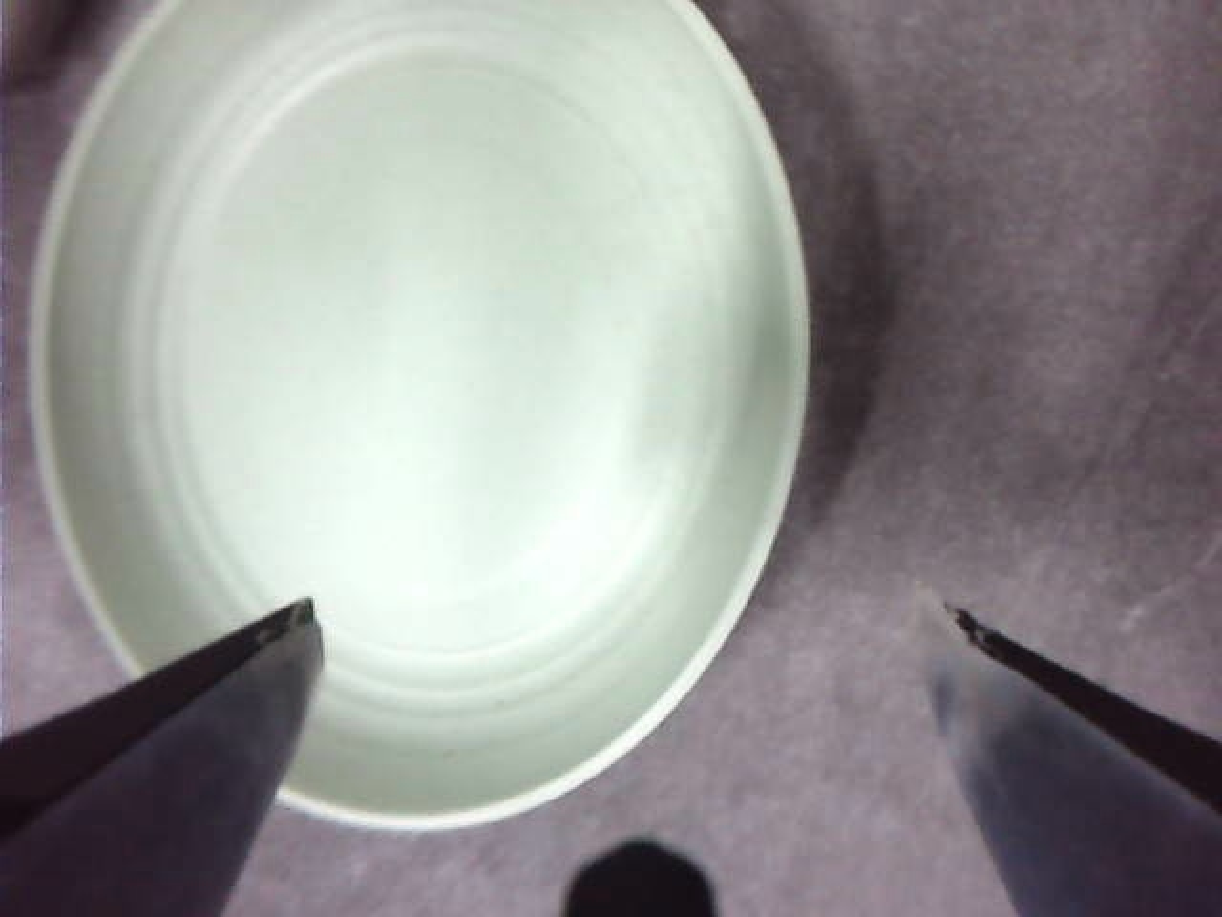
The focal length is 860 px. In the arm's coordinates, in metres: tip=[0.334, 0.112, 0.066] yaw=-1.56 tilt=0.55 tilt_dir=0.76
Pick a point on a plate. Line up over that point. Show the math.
Plate: pixel (422, 287)
Where the gripper would land: (694, 594)
Offset right in the picture: about -0.068 m
Offset up in the picture: about 0.066 m
Picture right, in the arm's axes = (cos(yaw), sin(yaw)) = (cos(-1.56), sin(-1.56)) = (0.011, -1.000)
Picture up, in the arm's axes = (-sin(yaw), cos(yaw)) = (1.000, 0.011)
Move = offset right * picture right + offset up * picture up = -0.068 * (0.011, -1.000) + 0.066 * (1.000, 0.011) = (0.065, 0.069) m
Target = tip + move = (0.334, 0.112) + (0.065, 0.069) = (0.399, 0.181) m
Length of the move = sqrt(0.065^2 + 0.069^2) = 0.095 m
Already lined up (within 0.02 m)? 0.095 >= 0.02, so no
